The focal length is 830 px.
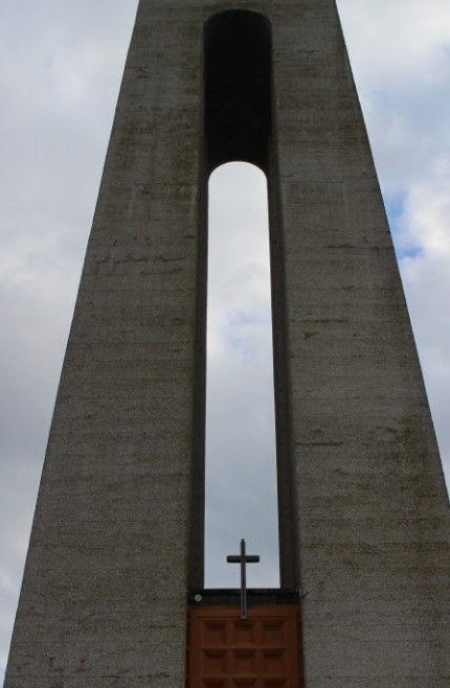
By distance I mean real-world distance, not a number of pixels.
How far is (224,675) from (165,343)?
6.26 m

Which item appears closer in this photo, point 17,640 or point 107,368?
point 17,640

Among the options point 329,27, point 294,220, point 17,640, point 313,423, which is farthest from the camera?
point 329,27

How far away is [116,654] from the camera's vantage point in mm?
12531

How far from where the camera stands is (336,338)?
16.0 m

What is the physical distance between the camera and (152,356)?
52.2 feet

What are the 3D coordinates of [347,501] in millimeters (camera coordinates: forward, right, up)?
(14007, 2093, -2676)

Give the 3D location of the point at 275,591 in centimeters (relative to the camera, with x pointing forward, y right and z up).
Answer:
(1405, 88, -426)

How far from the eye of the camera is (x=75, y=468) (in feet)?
47.6

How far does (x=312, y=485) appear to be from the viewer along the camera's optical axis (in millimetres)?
14180

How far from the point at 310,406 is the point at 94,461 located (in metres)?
4.01

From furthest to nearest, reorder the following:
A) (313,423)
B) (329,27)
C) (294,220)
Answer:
(329,27), (294,220), (313,423)

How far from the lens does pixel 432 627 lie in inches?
500

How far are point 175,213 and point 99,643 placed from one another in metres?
9.18

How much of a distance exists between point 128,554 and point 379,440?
15.9 ft

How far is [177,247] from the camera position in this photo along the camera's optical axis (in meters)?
17.5

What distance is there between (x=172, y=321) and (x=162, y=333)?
328 mm

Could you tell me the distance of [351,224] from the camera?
1780cm

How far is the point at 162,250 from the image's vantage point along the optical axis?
17.4 meters

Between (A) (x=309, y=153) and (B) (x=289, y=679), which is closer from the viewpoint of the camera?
(B) (x=289, y=679)

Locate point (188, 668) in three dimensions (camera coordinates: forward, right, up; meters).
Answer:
(13.07, -0.59, -5.25)

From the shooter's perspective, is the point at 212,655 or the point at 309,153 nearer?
the point at 212,655

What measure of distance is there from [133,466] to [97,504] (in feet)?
3.03
